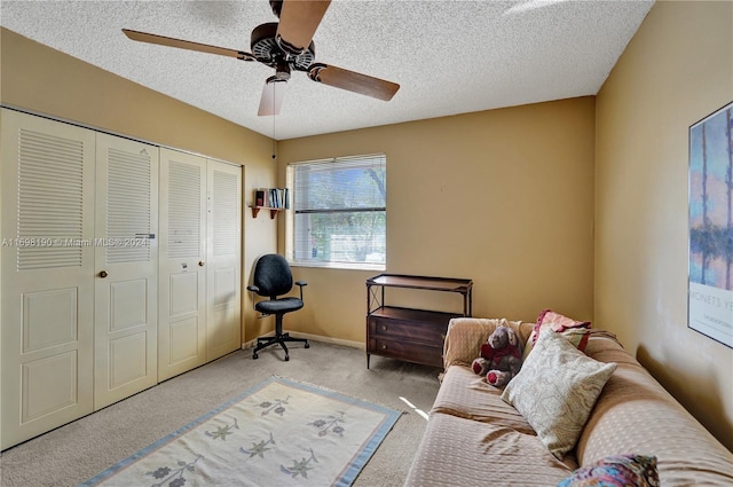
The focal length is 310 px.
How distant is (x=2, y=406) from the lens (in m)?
1.86

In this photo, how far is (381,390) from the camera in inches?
104

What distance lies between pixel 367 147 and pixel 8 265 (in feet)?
9.78

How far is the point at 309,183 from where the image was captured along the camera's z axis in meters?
3.92

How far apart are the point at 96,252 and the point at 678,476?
322 cm

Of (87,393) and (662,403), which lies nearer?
(662,403)

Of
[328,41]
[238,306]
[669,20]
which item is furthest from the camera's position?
[238,306]

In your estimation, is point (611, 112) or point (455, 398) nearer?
point (455, 398)

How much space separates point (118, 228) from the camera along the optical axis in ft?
8.00

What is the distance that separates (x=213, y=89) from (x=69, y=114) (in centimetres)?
98

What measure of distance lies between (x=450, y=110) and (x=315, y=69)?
1782 millimetres

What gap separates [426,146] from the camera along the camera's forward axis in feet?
10.6

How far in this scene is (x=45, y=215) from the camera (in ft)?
6.70

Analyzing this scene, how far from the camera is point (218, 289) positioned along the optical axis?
3.31 metres

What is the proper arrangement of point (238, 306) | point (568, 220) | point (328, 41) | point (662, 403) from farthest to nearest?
point (238, 306) → point (568, 220) → point (328, 41) → point (662, 403)

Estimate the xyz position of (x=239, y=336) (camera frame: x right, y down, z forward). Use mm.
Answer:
(-1454, 1066, 3576)

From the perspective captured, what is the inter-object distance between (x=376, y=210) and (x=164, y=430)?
8.58 ft

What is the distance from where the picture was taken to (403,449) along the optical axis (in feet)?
6.30

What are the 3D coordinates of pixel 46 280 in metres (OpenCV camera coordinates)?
(-2.11, 0.24, 2.05)

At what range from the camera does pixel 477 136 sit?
3025 mm

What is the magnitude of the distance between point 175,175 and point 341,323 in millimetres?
2300

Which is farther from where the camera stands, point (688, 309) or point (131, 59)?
point (131, 59)

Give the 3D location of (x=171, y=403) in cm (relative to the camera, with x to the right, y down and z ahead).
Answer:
(-151, 124, 241)
